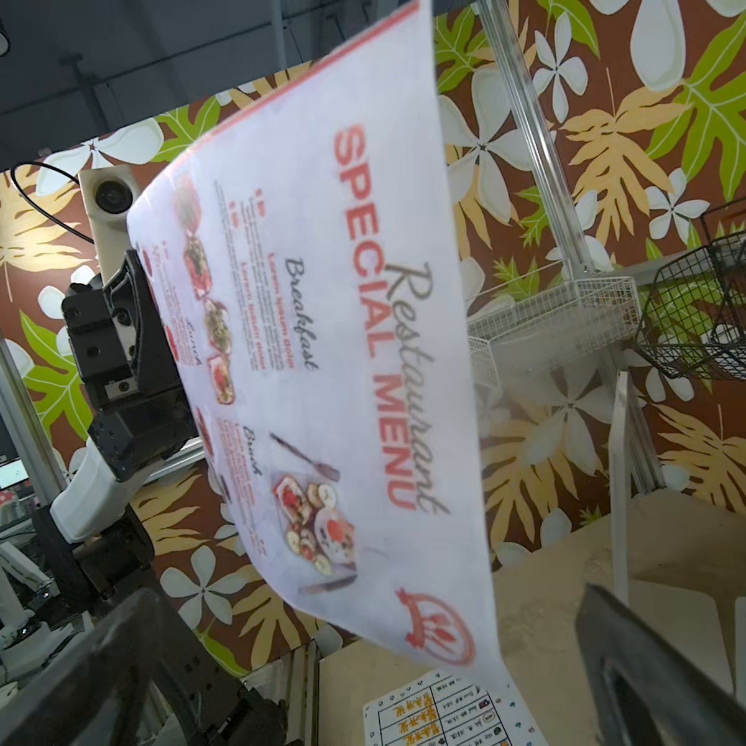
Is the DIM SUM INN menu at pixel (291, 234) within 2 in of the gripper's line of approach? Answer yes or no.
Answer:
No.
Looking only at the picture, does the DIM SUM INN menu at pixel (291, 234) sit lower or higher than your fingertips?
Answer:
Higher.
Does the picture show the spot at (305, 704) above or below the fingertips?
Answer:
Below.
